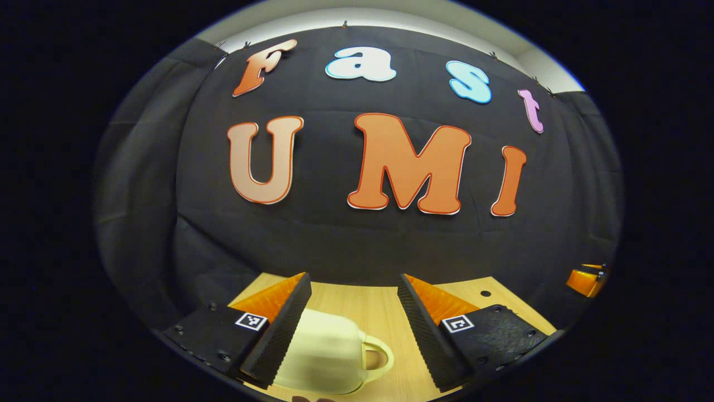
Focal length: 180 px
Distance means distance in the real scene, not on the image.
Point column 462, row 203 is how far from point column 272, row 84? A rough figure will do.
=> Roughly 56 cm
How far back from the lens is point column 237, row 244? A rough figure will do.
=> Roughly 51 cm
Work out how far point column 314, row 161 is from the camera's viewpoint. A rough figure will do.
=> Roughly 36 cm
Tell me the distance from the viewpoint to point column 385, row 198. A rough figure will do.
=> Roughly 36 cm
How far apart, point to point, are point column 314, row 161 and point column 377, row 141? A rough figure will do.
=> Roughly 14 cm
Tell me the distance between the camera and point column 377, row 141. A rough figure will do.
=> Roughly 33 cm
